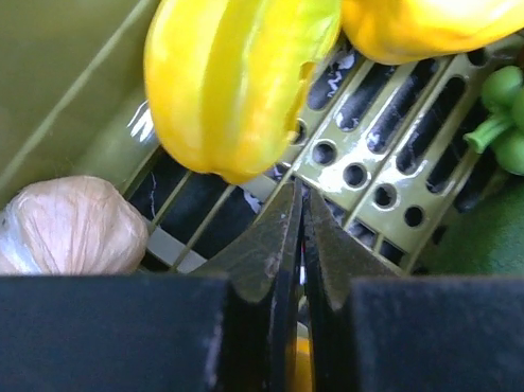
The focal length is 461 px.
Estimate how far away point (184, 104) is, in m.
0.145
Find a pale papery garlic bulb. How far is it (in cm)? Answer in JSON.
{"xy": [62, 227], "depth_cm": 14.2}
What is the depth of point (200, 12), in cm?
14.4
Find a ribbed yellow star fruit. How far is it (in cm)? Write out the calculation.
Position in the image: (239, 54)
Endpoints: (157, 10), (312, 77)
Size in the image = √((312 - 157)² + (77 - 10)²) = 169 px
Physical size ≈ 5.5 cm
Distance from the camera = focal length · physical size / size in the image = 461 · 5.5 / 169 = 15.0 cm
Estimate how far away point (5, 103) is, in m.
0.119
